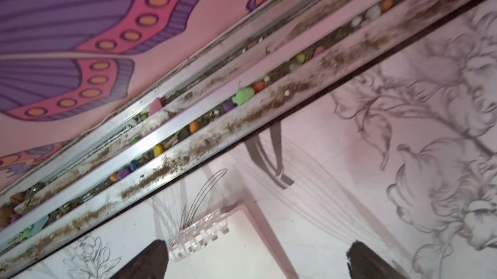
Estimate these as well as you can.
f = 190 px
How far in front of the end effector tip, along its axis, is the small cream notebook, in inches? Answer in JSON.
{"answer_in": 0.6}
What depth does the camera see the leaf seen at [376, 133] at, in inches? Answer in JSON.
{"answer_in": 4.7}
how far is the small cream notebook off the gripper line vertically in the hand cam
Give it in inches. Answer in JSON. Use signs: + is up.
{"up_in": -1.9}
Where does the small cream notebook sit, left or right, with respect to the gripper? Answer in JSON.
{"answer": "left"}
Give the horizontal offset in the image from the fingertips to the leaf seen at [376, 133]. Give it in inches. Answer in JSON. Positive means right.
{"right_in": 2.9}
